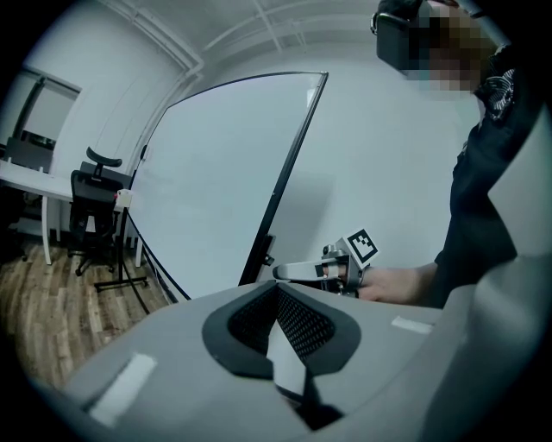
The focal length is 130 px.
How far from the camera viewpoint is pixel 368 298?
173 mm

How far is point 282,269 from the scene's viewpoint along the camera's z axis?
0.203 metres

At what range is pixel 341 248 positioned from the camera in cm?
21.5

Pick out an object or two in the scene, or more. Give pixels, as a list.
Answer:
- whiteboard (216,180)
- wood-plank floor (39,314)

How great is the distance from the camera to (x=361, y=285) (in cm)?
17.9

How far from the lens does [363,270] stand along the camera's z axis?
7.22 inches

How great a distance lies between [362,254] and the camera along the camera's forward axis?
0.638 feet

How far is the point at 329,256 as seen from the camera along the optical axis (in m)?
0.215

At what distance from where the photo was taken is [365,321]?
0.152 feet

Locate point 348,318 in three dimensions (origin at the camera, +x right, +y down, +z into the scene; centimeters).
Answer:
(3.5, 4.8, 4.9)
